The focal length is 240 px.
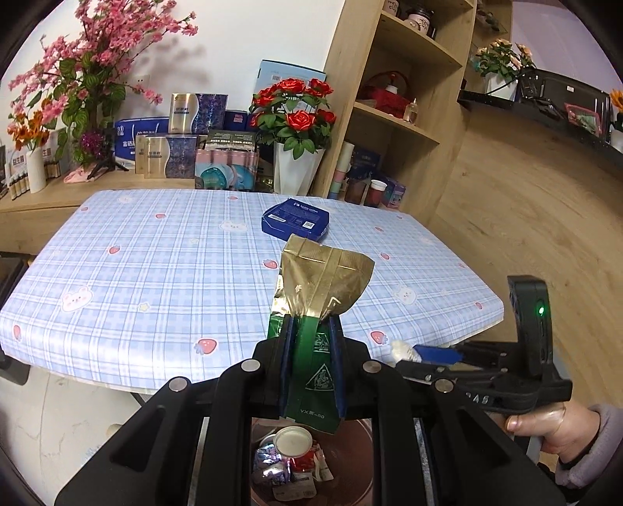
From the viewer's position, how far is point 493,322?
1.661 feet

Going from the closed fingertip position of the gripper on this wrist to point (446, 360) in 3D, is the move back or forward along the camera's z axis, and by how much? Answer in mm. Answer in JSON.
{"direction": "forward", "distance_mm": 82}

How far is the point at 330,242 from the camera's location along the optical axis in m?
0.572

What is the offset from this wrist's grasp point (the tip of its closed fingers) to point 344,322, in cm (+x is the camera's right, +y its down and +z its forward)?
(5.6, 6.7, 24.0)

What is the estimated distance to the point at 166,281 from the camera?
339mm

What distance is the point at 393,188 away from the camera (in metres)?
0.976

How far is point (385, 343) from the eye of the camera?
1.161ft

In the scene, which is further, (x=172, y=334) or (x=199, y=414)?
(x=172, y=334)

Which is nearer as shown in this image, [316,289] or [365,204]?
[316,289]

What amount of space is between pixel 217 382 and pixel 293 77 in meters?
1.032

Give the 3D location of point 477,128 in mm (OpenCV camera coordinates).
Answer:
(690, -537, 696)

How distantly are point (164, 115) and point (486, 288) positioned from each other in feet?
4.588

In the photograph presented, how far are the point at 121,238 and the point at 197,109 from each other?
1.891 feet

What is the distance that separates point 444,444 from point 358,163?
3.751 ft

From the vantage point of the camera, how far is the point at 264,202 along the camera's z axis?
67.9 cm

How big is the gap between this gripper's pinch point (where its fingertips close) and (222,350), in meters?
0.200

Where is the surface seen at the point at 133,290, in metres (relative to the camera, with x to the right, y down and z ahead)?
(-0.277, 0.051, 0.301)

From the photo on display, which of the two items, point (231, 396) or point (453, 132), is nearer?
point (231, 396)

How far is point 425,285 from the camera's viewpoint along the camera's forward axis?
1.702ft

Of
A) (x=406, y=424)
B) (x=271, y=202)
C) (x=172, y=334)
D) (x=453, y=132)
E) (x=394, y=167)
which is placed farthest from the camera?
(x=394, y=167)

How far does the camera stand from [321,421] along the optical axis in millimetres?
90

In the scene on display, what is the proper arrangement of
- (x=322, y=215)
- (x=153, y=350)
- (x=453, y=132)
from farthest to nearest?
1. (x=453, y=132)
2. (x=322, y=215)
3. (x=153, y=350)

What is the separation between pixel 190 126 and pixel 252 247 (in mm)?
615

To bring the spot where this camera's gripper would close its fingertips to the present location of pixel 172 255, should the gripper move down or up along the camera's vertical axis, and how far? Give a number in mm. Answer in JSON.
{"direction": "up", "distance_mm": 40}

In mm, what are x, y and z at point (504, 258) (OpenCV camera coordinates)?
(692, -2, 643)

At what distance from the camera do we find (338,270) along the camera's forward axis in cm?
12.8

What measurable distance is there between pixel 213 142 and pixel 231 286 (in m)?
0.620
